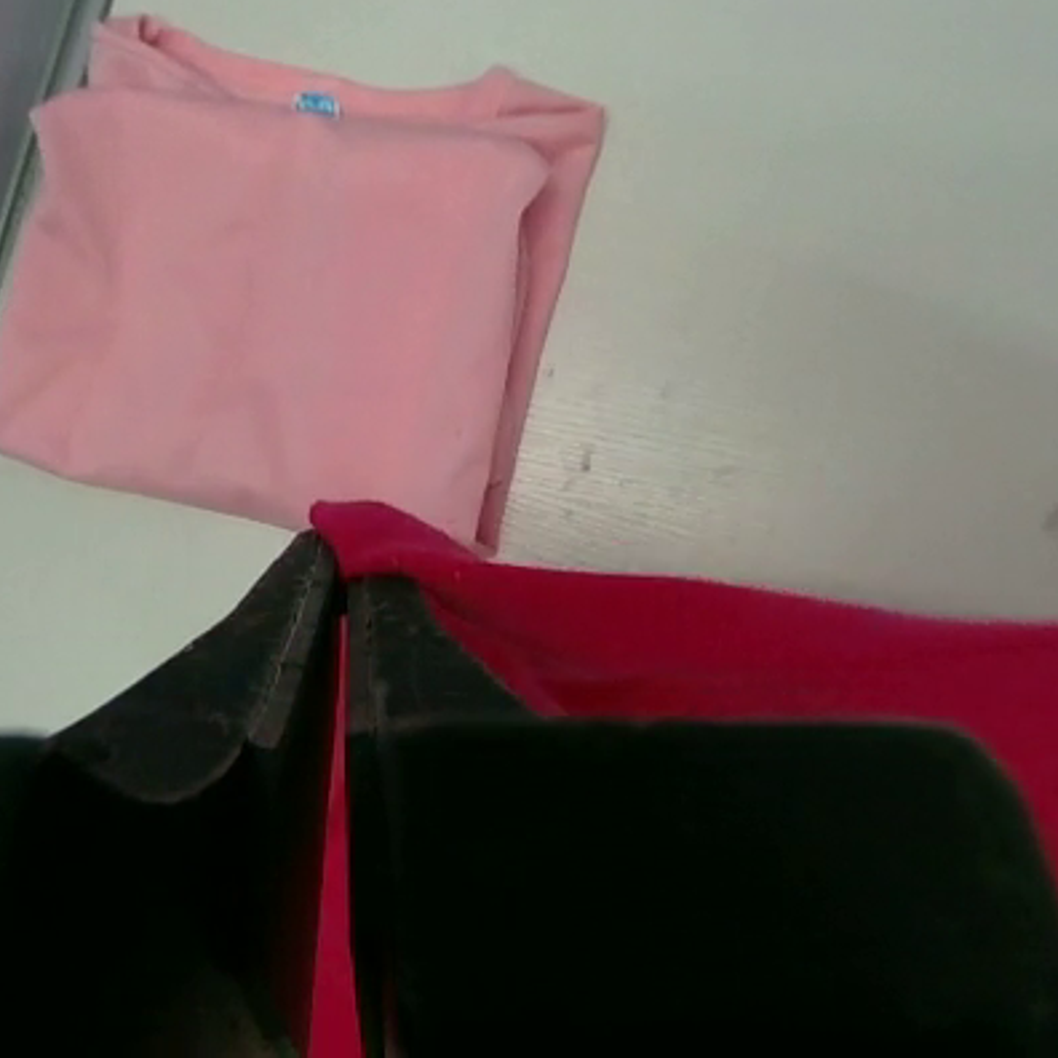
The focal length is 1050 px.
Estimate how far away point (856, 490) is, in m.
0.438
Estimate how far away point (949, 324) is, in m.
0.437
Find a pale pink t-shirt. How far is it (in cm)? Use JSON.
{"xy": [287, 276], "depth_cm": 47.8}
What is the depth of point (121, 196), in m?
0.493
